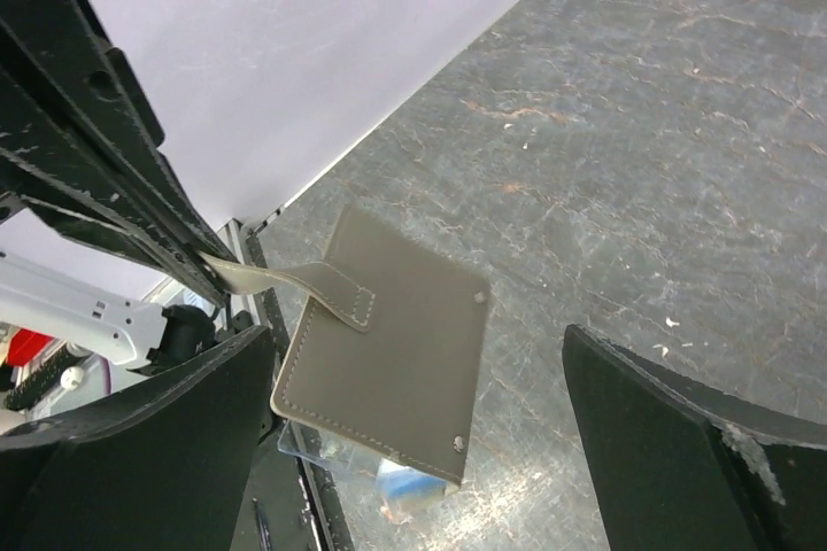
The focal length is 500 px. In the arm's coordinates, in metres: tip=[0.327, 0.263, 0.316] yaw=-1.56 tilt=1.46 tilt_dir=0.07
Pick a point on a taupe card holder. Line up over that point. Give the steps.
Taupe card holder: pixel (376, 383)
Where the gripper would land: (612, 486)
Gap right in the picture ≈ -0.038 m
Gap up in the picture ≈ 0.001 m
Picture right, in the arm's axes = (cos(yaw), sin(yaw)) = (cos(-1.56), sin(-1.56)) = (0.011, -1.000)
Picture up, in the arm's axes = (-sin(yaw), cos(yaw)) = (1.000, 0.011)
Move = gap right × picture right + gap up × picture up = -0.038 × (0.011, -1.000) + 0.001 × (1.000, 0.011) = (0.001, 0.038) m
New position = tip + move = (0.327, 0.263) + (0.001, 0.038) = (0.328, 0.301) m
Length of the move = √(0.001² + 0.038²) = 0.038 m
Lined up before the move (within 0.02 m)? 0.038 ≥ 0.02, so no
